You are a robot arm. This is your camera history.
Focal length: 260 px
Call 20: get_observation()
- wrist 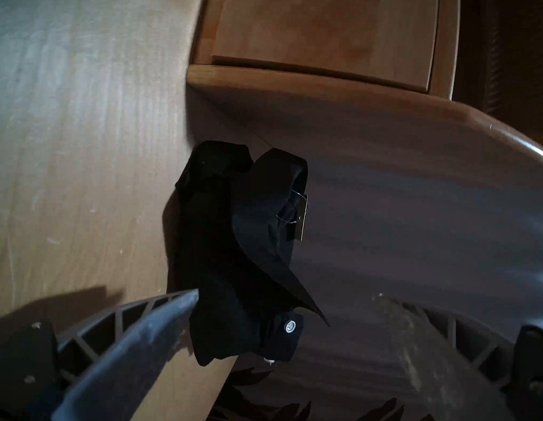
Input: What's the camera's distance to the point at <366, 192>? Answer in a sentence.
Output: The distance from the camera to the point at <366, 192> is 96.4 cm.
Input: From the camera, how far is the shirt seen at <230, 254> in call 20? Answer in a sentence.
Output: The shirt seen at <230, 254> in call 20 sits 19.7 cm from the camera.
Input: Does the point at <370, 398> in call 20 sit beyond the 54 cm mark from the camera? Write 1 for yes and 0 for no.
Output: 1
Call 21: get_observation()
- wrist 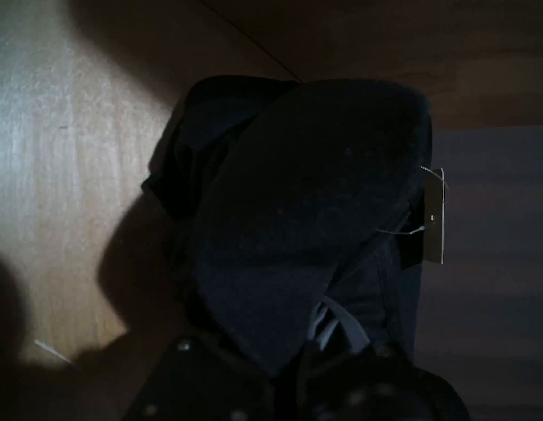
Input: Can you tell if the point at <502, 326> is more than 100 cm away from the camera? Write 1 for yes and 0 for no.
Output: 0
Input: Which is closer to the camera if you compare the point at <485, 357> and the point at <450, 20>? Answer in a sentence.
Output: Looking at the point at <485, 357> and the point at <450, 20>, the camera sits closer to the point at <450, 20>.
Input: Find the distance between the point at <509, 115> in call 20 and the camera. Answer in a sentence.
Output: Seen from the camera, the point at <509, 115> in call 20 lies at a depth of 30.1 cm.
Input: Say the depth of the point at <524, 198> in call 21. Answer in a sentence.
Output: The distance from the camera to the point at <524, 198> in call 21 is 58.2 cm.
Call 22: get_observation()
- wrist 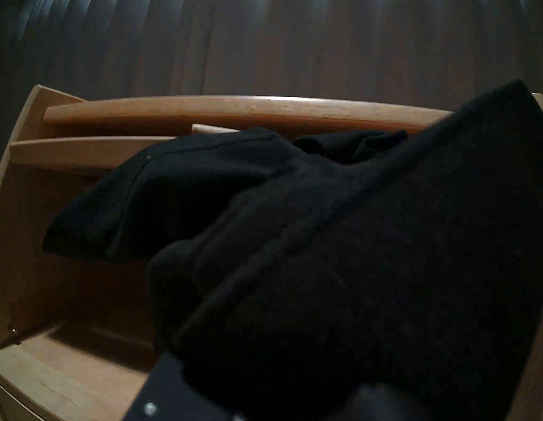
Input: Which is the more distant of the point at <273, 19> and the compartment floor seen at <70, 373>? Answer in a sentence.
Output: Of the point at <273, 19> and the compartment floor seen at <70, 373>, the one with the larger depth is the point at <273, 19>.
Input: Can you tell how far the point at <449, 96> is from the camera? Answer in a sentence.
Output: The z-distance from the camera to the point at <449, 96> is 82.0 cm.
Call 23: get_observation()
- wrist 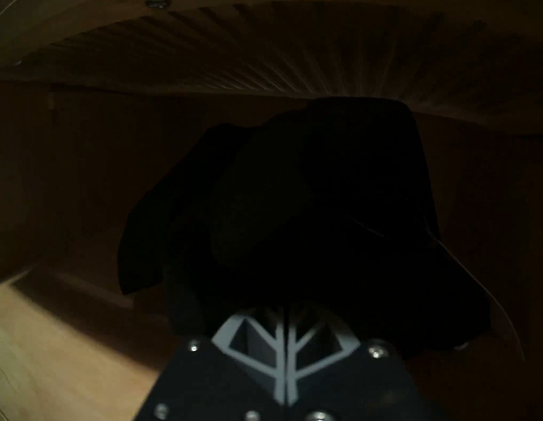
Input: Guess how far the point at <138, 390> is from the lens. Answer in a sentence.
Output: Along the camera's viewing axis, the point at <138, 390> is 11.0 cm out.
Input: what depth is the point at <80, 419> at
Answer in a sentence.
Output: The point at <80, 419> has a depth from the camera of 9.1 cm.
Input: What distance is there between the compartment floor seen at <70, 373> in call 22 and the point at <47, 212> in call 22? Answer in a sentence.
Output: Measured in 3D, the distance from the compartment floor seen at <70, 373> in call 22 to the point at <47, 212> in call 22 is 14.1 cm.
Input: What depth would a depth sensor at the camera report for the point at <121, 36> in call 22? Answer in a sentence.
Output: The picture puts the point at <121, 36> in call 22 at a depth of 107.8 cm.
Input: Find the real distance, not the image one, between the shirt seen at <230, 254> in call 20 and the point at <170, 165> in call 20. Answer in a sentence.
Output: Between the shirt seen at <230, 254> in call 20 and the point at <170, 165> in call 20, the distance is 7.7 cm.
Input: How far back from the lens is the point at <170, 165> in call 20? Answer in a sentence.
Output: The point at <170, 165> in call 20 is at a depth of 18.0 cm.
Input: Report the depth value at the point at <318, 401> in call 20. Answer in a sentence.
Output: Seen from the camera, the point at <318, 401> in call 20 lies at a depth of 97.1 cm.
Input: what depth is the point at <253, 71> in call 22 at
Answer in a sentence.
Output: The point at <253, 71> in call 22 has a depth from the camera of 98.2 cm.
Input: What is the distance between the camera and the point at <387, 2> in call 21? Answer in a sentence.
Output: The point at <387, 2> in call 21 lies at roughly 10.2 cm from the camera.
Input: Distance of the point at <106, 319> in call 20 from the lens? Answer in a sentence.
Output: The point at <106, 319> in call 20 has a depth from the camera of 7.3 cm.
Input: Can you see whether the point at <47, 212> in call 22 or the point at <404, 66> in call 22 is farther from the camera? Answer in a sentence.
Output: Of the point at <47, 212> in call 22 and the point at <404, 66> in call 22, the more distant from the viewpoint is the point at <404, 66> in call 22.
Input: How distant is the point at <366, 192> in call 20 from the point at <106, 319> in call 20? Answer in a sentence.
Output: From the point at <106, 319> in call 20 to the point at <366, 192> in call 20 it is 98.7 cm.
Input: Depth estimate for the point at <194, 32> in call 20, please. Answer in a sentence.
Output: The camera sees the point at <194, 32> in call 20 at a depth of 16.6 cm.
